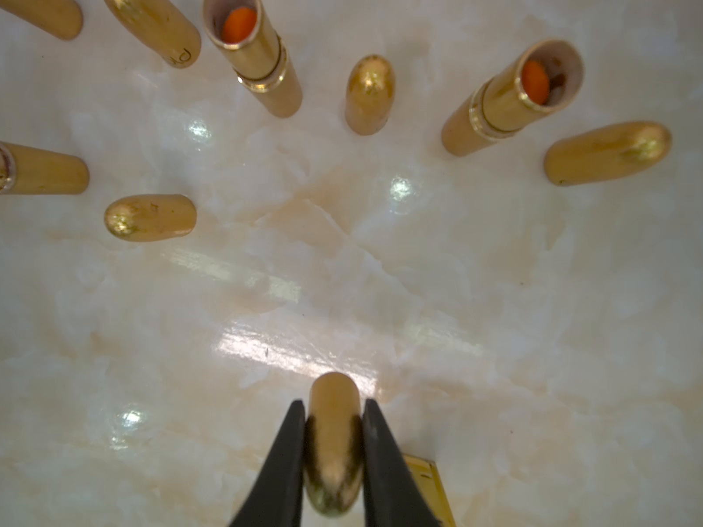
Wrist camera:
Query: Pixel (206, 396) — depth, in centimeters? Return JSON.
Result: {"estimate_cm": 15.3}
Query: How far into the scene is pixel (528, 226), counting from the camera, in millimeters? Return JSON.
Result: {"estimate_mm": 140}
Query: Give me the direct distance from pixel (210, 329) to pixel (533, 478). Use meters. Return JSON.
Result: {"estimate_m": 0.178}
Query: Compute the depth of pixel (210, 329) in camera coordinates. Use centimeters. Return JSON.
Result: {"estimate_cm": 14.7}
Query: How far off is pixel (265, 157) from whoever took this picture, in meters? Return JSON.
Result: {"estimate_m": 0.134}
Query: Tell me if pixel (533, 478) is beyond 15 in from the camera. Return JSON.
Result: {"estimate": false}
